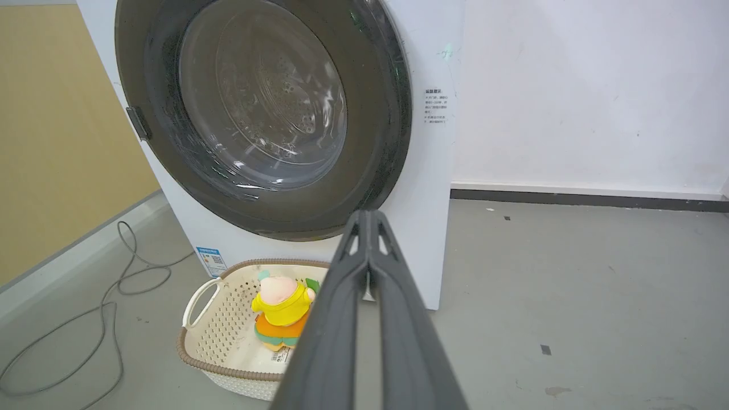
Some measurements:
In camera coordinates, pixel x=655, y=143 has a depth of 788 millimeters.
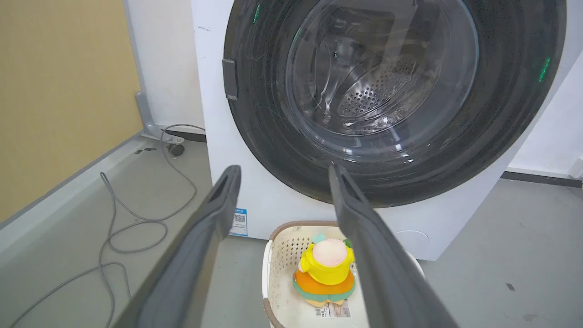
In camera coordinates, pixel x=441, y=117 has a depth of 409 millimeters.
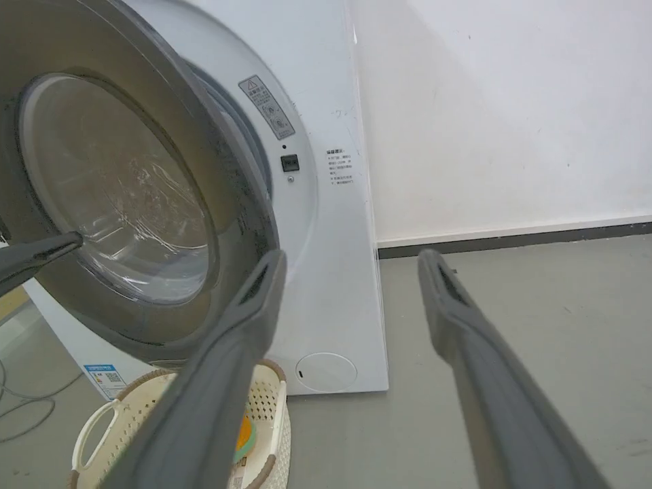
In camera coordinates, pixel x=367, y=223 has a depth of 461 millimeters.
